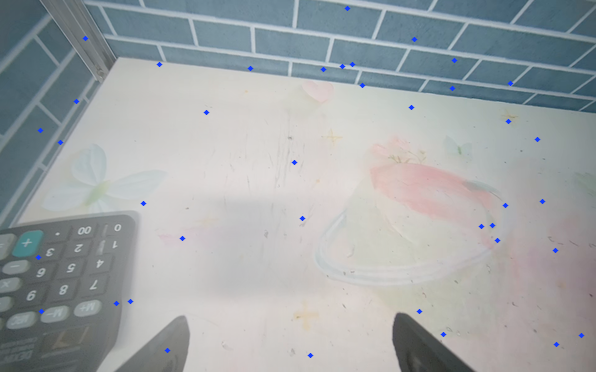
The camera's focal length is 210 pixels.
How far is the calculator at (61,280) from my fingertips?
0.212 m.
